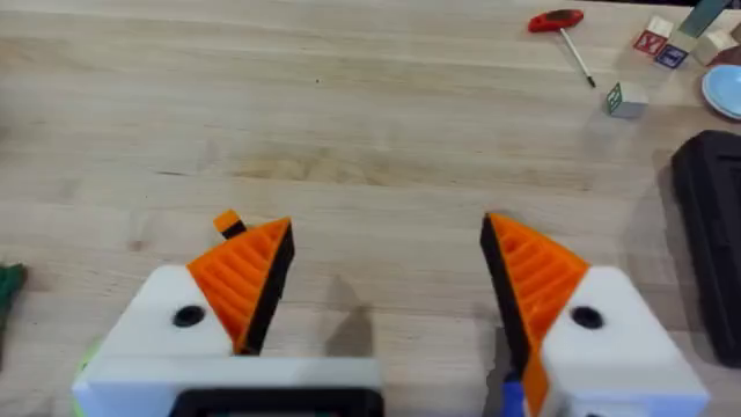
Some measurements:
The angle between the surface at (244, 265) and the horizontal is 37 deg.
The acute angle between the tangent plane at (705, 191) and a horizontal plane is 85 deg.
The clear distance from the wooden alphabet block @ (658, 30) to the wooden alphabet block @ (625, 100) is 4 inches.
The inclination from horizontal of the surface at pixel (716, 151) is 13 deg.
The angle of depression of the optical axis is 66 deg.
